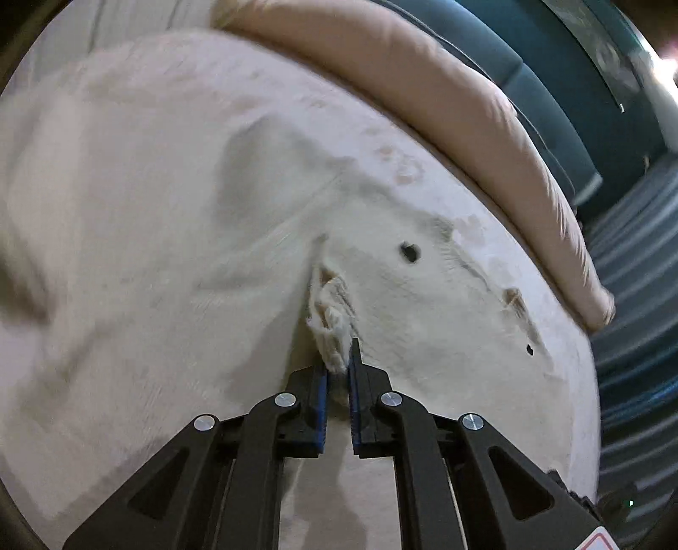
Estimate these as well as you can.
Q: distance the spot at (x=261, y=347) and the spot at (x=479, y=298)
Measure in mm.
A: 239 millimetres
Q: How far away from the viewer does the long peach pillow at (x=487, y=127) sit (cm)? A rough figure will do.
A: 37 centimetres
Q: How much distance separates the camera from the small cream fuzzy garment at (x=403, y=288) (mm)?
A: 192 millimetres
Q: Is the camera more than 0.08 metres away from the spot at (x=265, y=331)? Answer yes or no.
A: yes
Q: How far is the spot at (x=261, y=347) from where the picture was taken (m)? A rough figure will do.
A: 0.12 metres
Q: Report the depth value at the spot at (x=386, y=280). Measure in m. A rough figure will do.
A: 0.19 metres
